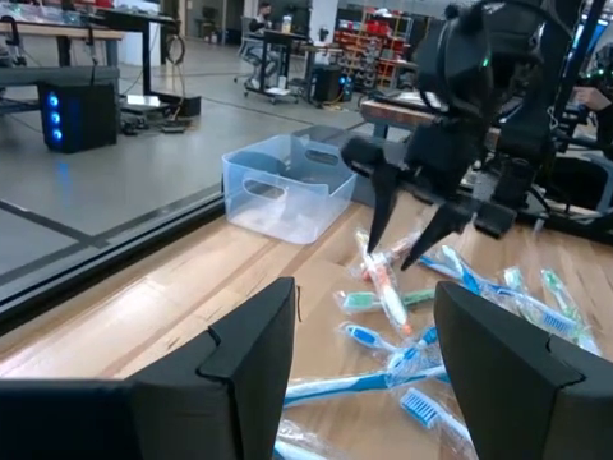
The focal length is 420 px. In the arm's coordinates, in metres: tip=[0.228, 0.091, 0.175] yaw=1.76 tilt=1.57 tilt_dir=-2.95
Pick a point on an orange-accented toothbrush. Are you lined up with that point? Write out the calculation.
Orange-accented toothbrush: at (382, 288)
Going straight down, the gripper lands: below the image
Offset right in the image: about 0.063 m
Offset up in the image: about 0.290 m
Image right, in the arm's axes = (cos(yaw), sin(yaw)) = (cos(1.76), sin(1.76)) = (-0.188, 0.982)
Image up, in the arm's axes = (-sin(yaw), cos(yaw)) = (-0.982, -0.188)
Move = offset right * image right + offset up * image up = 0.063 * (-0.188, 0.982) + 0.290 * (-0.982, -0.188) = (-0.297, 0.007) m
New position = tip + move = (0.228, 0.091) + (-0.297, 0.007) = (-0.069, 0.098) m
Length of the move = sqrt((-0.297)^2 + 0.007^2) = 0.297 m
Lined up (within 0.02 m)? 0.297 >= 0.02, so no
